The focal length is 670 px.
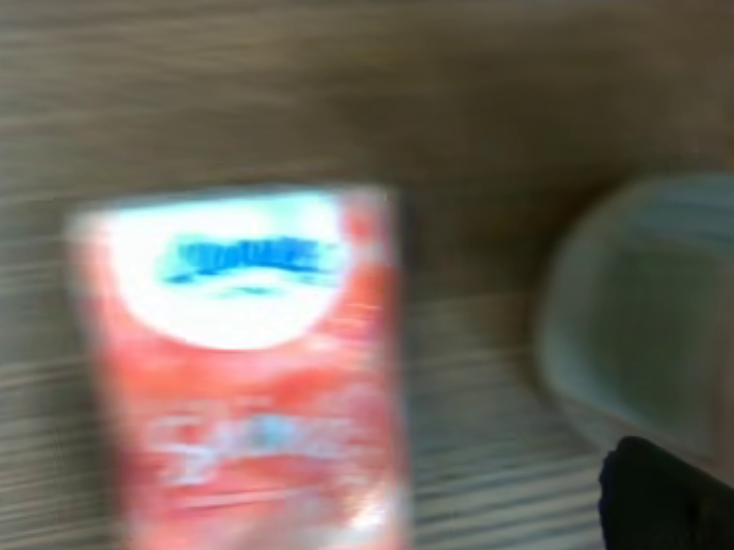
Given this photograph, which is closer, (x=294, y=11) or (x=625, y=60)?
(x=294, y=11)

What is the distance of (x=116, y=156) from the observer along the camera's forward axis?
0.127 meters

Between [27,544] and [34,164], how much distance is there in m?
0.080

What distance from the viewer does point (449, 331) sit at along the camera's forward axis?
0.157 metres

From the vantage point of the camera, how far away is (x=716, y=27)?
6.56 inches

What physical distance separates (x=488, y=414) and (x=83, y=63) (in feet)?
0.387

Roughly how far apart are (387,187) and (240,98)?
0.121ft

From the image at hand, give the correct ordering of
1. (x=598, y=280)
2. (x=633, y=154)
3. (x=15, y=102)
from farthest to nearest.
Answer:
(x=633, y=154) > (x=598, y=280) > (x=15, y=102)

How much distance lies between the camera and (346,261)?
0.118 metres

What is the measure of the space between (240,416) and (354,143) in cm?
6.2

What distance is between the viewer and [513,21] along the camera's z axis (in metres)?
0.150

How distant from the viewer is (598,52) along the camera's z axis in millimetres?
158

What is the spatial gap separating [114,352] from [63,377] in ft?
0.099

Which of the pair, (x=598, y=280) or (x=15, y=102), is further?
(x=598, y=280)

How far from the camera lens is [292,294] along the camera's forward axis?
115mm

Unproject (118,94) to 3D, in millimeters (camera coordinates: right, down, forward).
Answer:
(-49, -36, 125)

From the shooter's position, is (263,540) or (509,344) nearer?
(263,540)

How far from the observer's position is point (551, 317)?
6.16 inches

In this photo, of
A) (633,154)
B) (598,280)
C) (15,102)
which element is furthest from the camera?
(633,154)

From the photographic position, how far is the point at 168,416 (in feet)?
0.366

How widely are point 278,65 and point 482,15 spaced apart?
0.152 feet

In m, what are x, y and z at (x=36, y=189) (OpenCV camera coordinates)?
(-0.065, -0.017, 0.123)

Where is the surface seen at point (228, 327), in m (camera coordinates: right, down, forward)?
(-0.024, 0.009, 0.112)
